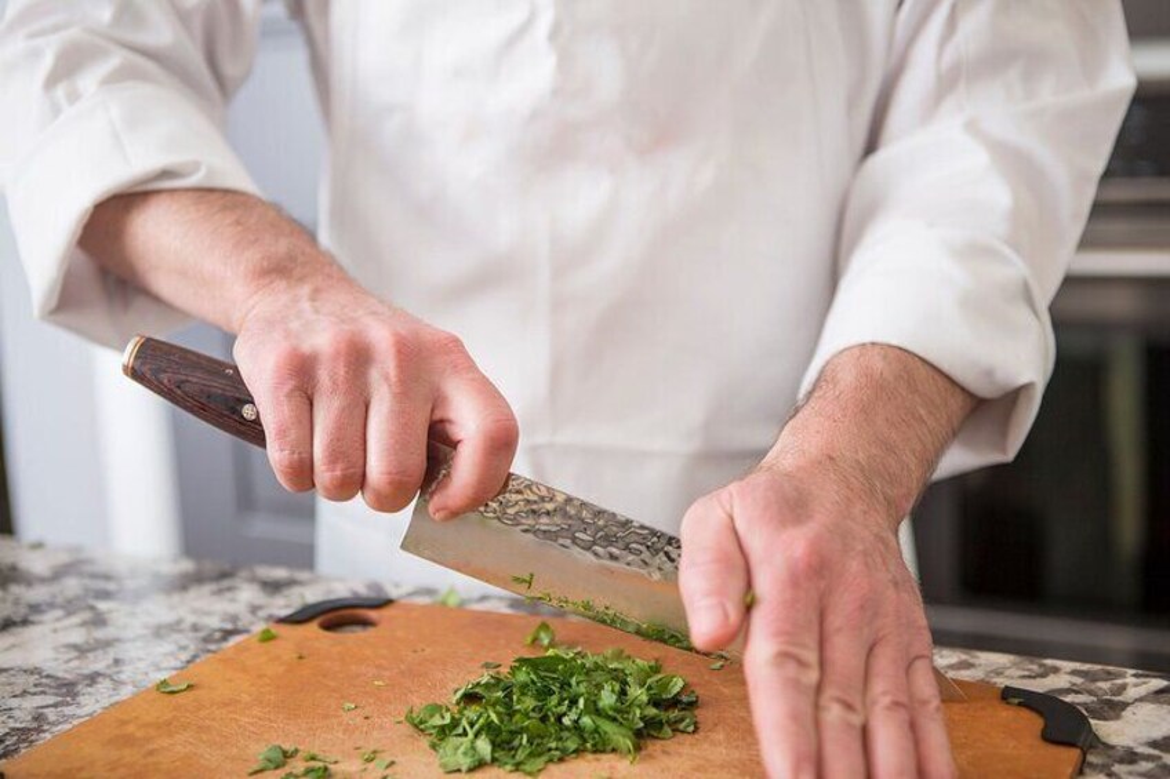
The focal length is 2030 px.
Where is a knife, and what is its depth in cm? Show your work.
Pixel: (489, 535)
Edges: (123, 356), (958, 694)
Size in pixels = √((958 - 123)² + (694 - 356)²) = 901 px
Physical size ≈ 33.1 cm
Depth = focal length · physical size / size in pixels = 2030 · 33.1 / 901 = 74.6 cm
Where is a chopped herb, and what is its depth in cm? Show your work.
Pixel: (558, 710)
Edges: (414, 727), (693, 694)
Size in pixels = √((693 - 414)² + (727 - 694)²) = 281 px
Physical size ≈ 9.8 cm
Depth = focal length · physical size / size in pixels = 2030 · 9.8 / 281 = 70.8 cm
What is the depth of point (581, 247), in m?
0.890
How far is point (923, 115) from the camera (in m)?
0.894
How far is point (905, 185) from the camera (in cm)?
87.5
